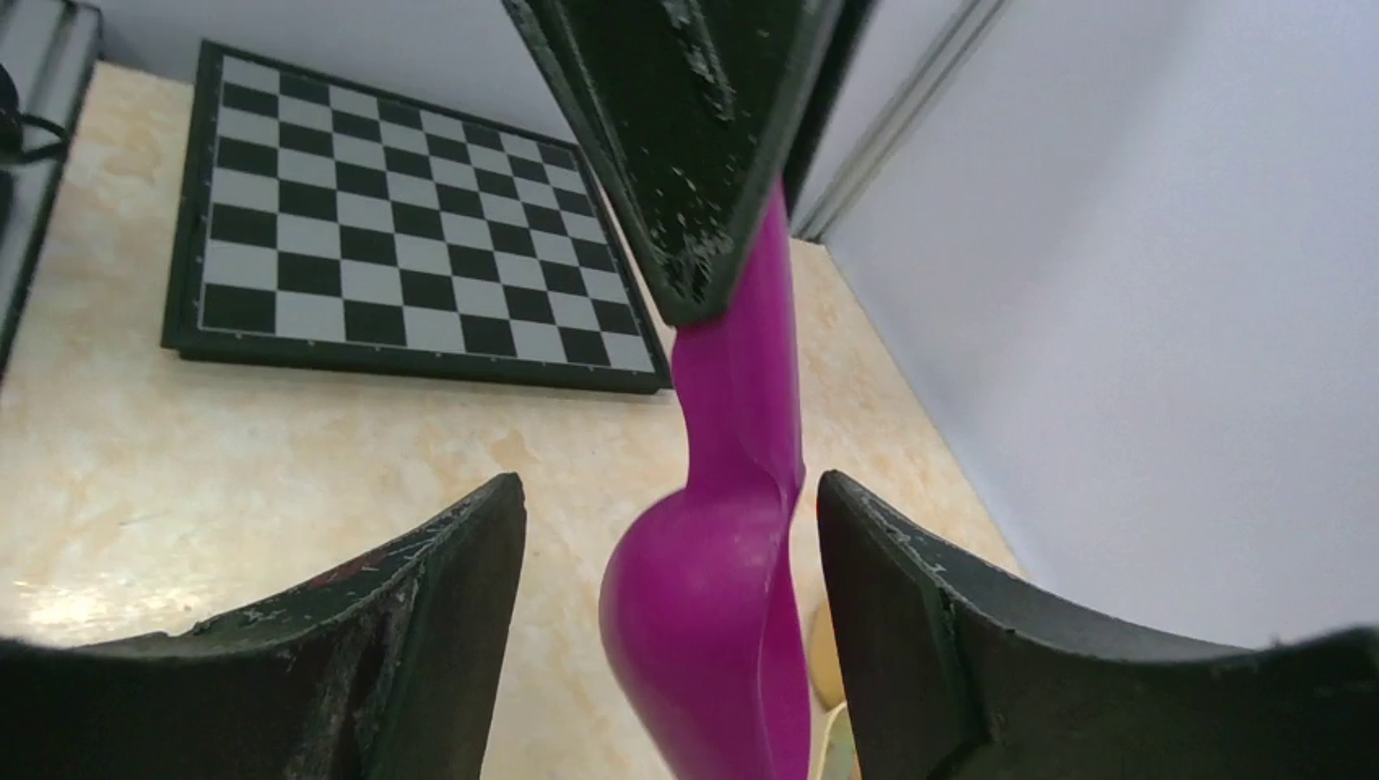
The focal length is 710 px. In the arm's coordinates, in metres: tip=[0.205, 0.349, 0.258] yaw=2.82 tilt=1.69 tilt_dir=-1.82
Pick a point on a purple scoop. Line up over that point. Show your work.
Purple scoop: pixel (696, 605)
Where the gripper would land: (671, 491)
Gap right in the picture ~ 0.006 m
Gap up in the picture ~ -0.025 m
Picture right, in the arm's axes = (cos(yaw), sin(yaw)) = (cos(2.82), sin(2.82)) = (-0.949, 0.316)
Picture up, in the arm's axes = (-sin(yaw), cos(yaw)) = (-0.316, -0.949)
Move = gap right * picture right + gap up * picture up = 0.006 * (-0.949, 0.316) + (-0.025) * (-0.316, -0.949) = (0.002, 0.026) m
Goal = tip + move = (0.205, 0.349) + (0.002, 0.026) = (0.207, 0.375) m
Length of the move = sqrt(0.002**2 + 0.026**2) = 0.026 m
Lined up already (within 0.02 m)? 0.026 >= 0.02, so no
